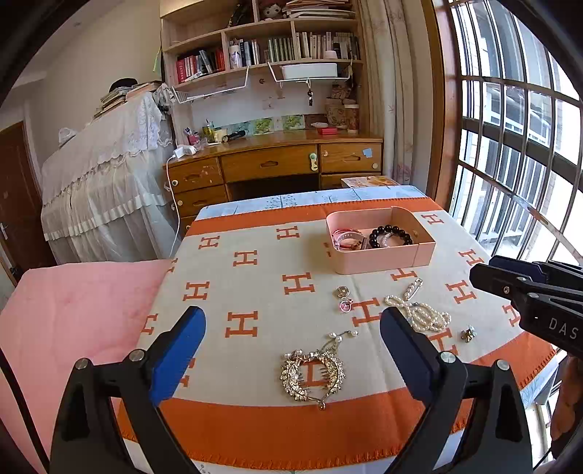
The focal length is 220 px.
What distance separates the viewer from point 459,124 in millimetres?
639

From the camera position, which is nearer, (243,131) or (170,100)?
(170,100)

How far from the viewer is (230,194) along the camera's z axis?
1189 mm

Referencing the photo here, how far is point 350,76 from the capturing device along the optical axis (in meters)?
0.960

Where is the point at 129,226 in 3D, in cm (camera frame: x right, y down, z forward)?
(-99.9, -13.5, 112.6)

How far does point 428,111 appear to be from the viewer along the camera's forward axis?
2.373 ft

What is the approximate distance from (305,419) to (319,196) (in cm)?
53.4

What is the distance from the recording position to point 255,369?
24.2 centimetres

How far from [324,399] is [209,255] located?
34.7 centimetres

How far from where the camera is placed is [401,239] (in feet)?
1.337

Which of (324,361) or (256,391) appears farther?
(324,361)

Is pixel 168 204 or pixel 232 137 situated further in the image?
pixel 232 137

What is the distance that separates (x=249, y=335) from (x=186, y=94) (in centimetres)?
151.4

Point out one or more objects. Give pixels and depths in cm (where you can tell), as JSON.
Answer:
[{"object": "pink mattress", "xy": [73, 310]}, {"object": "ring charm", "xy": [343, 299]}, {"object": "gold hair comb", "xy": [312, 376], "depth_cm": 22.8}, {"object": "pearl strand", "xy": [423, 315]}, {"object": "wooden desk", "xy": [277, 164], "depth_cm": 107.1}, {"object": "pink box", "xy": [379, 260], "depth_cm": 33.9}]

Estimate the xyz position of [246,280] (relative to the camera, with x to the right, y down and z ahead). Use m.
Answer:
(-0.073, 0.055, 0.371)

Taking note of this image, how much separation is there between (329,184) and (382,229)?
0.773 meters

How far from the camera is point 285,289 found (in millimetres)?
345

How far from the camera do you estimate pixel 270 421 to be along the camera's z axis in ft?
0.610
